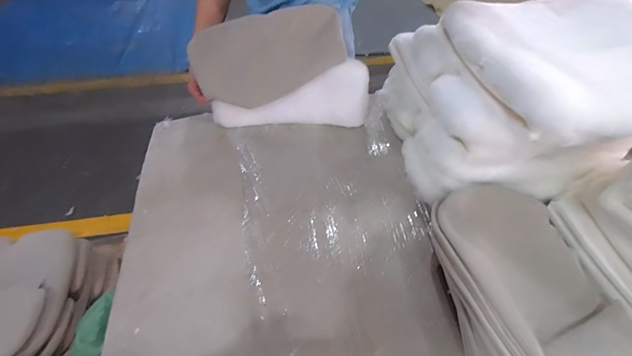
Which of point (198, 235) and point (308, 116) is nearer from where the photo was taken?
point (198, 235)

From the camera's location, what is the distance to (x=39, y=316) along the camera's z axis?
1.03 m

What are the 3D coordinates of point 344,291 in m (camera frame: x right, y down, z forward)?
(0.062, 0.246, 0.710)

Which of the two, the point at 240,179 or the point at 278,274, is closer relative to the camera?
the point at 278,274

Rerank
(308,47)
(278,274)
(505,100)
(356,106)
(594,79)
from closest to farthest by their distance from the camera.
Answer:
(594,79)
(505,100)
(278,274)
(308,47)
(356,106)

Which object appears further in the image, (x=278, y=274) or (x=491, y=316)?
(x=278, y=274)

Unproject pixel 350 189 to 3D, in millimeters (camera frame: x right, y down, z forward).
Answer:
(92, 29, 875)

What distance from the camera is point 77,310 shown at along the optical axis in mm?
1159

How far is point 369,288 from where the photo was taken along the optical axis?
0.72m

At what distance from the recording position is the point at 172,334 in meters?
0.65

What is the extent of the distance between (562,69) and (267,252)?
0.67 meters

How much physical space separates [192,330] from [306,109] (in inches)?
25.11

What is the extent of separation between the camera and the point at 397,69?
911 mm

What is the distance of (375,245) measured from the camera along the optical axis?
2.565 ft

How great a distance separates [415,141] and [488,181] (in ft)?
0.65

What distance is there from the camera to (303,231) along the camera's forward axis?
0.78 metres

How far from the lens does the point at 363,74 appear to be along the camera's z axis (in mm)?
906

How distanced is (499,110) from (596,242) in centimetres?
37.1

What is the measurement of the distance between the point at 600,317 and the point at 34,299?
148.7 cm

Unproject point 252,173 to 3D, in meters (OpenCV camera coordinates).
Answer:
(-0.179, -0.015, 0.906)

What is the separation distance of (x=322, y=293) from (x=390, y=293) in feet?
0.49

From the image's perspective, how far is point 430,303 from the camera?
69.0cm

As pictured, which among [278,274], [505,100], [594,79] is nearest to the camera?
[594,79]
